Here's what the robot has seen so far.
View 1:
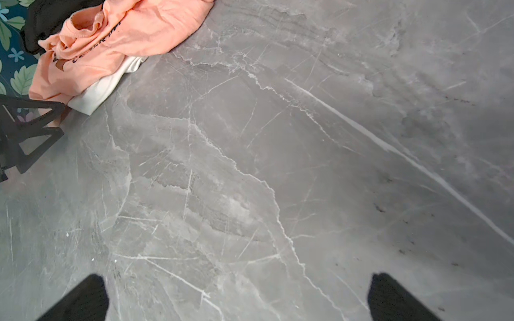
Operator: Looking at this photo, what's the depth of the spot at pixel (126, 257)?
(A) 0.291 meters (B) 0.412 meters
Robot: (A) 0.291 meters
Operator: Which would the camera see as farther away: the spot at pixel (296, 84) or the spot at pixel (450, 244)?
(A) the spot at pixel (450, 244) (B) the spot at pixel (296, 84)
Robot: (B) the spot at pixel (296, 84)
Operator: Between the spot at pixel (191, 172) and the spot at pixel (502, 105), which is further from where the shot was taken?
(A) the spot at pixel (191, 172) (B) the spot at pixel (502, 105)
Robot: (A) the spot at pixel (191, 172)
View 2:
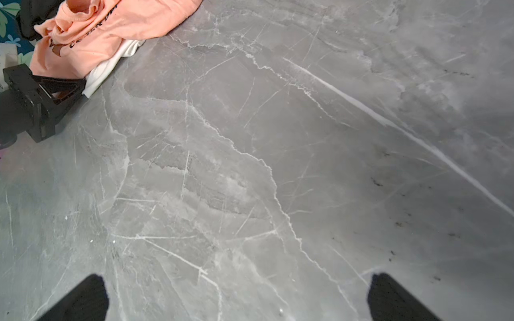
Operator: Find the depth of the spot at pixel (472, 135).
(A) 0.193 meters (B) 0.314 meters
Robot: (A) 0.193 meters
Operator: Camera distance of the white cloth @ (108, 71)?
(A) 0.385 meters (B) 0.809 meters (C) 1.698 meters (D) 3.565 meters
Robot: (A) 0.385 meters
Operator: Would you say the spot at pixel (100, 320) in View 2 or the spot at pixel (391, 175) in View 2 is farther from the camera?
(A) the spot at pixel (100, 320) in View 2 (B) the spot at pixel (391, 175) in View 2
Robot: (B) the spot at pixel (391, 175) in View 2
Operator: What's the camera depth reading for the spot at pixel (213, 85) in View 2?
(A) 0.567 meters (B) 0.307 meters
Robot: (B) 0.307 meters
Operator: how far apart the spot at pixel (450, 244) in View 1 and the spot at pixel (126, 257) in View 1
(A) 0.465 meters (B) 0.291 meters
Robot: (B) 0.291 meters
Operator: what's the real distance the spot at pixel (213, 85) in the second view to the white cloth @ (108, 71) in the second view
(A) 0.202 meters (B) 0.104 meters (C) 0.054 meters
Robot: (A) 0.202 meters
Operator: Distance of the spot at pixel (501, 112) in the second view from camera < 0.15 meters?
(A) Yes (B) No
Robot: (B) No
